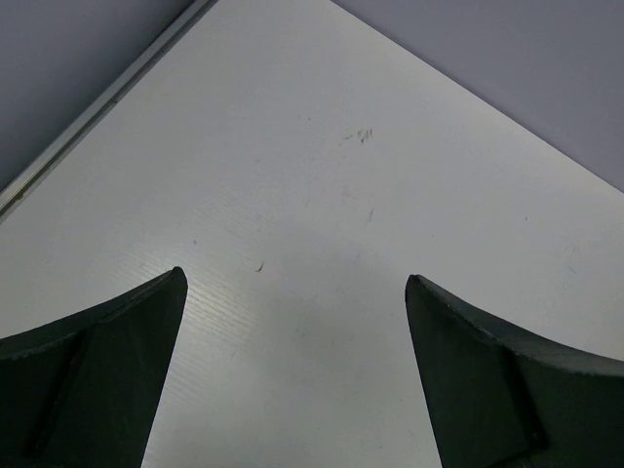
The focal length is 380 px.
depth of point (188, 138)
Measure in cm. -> It's about 41.1 cm away.
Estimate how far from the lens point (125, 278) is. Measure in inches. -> It's roughly 13.9 in from the lens.
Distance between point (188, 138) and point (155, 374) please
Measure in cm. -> It's about 33.6 cm.
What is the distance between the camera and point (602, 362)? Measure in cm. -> It's roughly 6.9 cm from the lens.
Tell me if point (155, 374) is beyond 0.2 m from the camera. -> nope
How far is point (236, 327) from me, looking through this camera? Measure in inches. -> I'd say 14.4 in.
